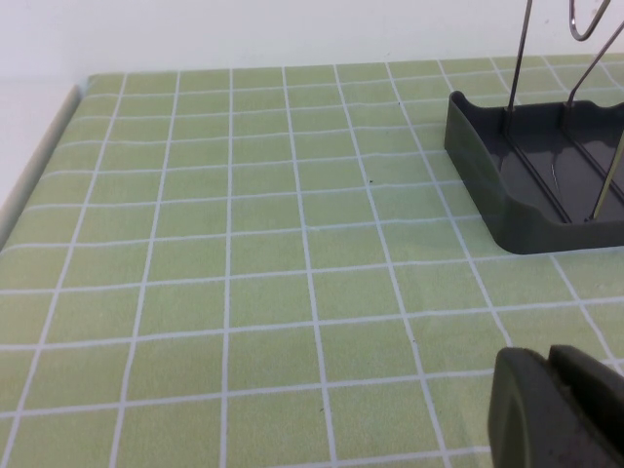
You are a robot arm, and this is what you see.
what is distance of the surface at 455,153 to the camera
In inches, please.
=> 16.9
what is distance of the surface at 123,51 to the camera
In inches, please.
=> 21.3
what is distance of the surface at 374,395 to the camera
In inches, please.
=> 11.2
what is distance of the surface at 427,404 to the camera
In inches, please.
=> 11.1
